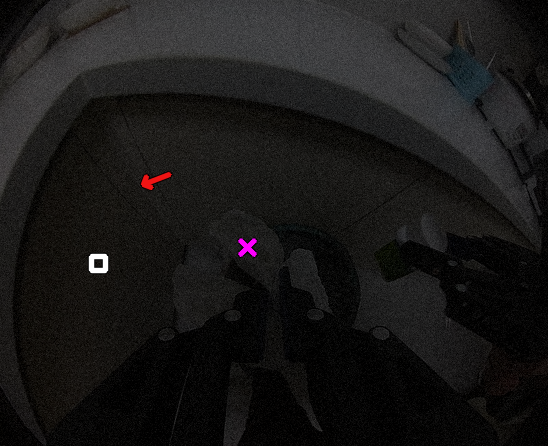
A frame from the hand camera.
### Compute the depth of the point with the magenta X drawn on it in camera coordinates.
100 millimeters.

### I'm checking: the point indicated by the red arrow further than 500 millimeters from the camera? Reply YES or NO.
NO.

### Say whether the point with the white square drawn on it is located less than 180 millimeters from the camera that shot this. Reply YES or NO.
NO.

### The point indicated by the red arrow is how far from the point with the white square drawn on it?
150 millimeters.

